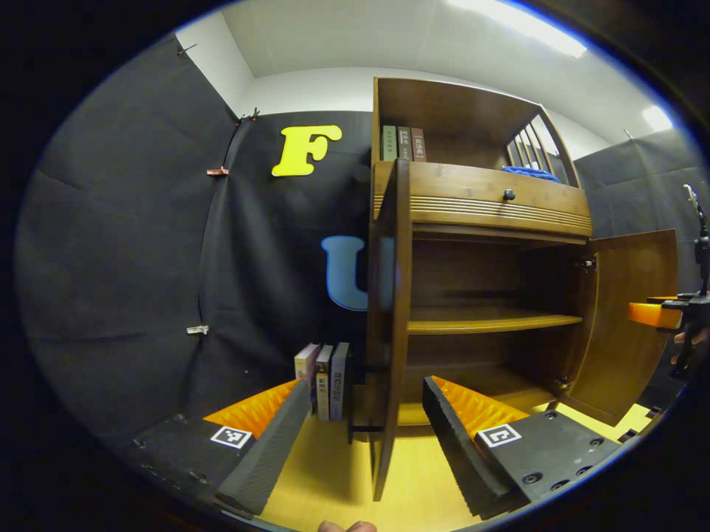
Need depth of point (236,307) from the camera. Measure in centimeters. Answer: 86.1 centimeters
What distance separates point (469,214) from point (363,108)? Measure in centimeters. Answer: 97.8 centimeters
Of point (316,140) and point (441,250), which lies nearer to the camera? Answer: point (441,250)
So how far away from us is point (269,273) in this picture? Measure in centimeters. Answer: 87.8 centimeters
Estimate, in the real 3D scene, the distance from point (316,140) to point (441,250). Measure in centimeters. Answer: 76.7 centimeters
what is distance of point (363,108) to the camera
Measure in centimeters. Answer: 96.0 centimeters
